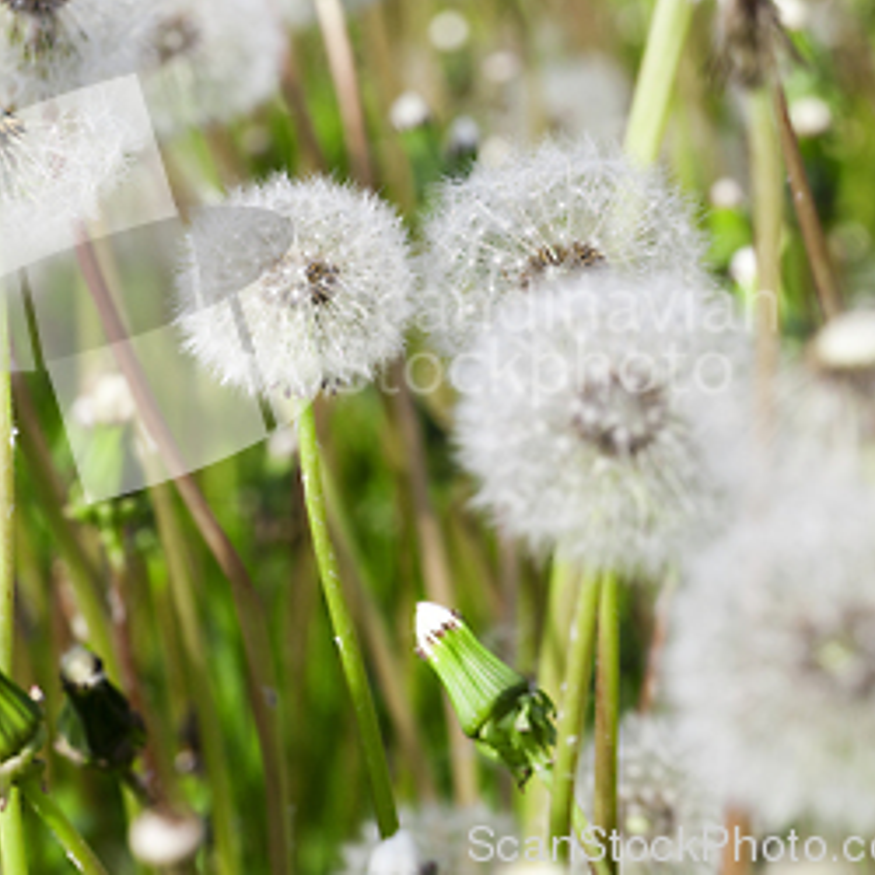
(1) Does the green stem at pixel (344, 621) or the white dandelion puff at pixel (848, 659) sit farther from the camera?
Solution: The green stem.
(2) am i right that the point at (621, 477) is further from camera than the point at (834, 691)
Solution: Yep.
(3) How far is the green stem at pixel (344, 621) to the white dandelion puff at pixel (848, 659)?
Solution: About 0.099 m.
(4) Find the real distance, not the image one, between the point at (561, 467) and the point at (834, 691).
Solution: About 0.056 m.
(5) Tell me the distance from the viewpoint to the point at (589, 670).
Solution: About 0.301 m.
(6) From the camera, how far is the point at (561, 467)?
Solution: About 0.285 m.
